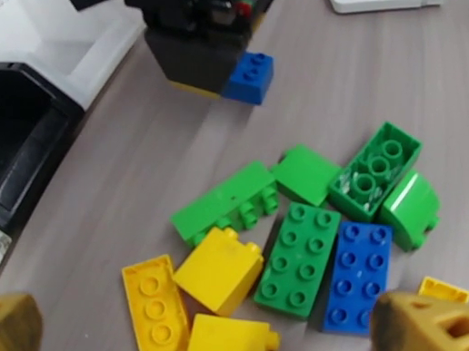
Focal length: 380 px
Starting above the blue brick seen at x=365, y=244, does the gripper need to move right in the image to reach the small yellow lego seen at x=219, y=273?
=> no
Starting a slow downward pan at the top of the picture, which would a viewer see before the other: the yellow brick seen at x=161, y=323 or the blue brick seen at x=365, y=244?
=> the blue brick
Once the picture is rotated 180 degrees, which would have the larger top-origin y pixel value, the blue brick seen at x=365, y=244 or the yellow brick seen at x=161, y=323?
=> the blue brick
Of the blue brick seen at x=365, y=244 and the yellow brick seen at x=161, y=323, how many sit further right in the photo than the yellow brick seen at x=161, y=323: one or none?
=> one
